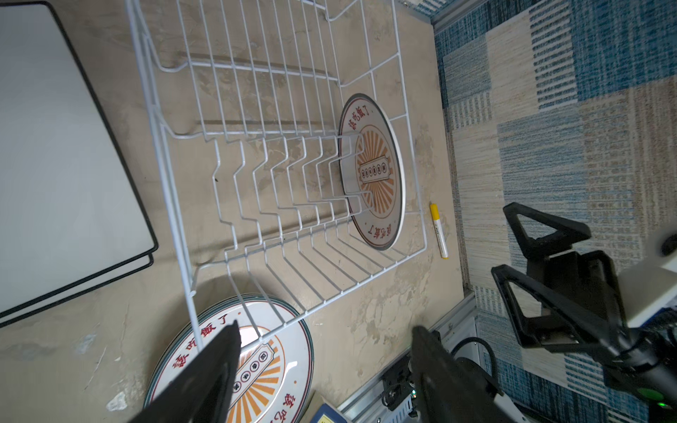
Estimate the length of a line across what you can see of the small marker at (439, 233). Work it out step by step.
Real size ≈ 13.9 cm
Endpoints: (432, 203), (445, 258)
Size in the image = √((445 − 432)² + (258 − 203)²) = 57 px
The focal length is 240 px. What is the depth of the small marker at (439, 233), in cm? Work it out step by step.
Depth = focal length × real size / size in the image = 240 × 13.9 / 57 = 58.5 cm
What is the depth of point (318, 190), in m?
0.399
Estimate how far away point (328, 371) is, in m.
0.400
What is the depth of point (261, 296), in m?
0.323
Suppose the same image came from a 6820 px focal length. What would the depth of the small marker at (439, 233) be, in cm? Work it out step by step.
Depth = focal length × real size / size in the image = 6820 × 13.9 / 57 = 1663.1 cm
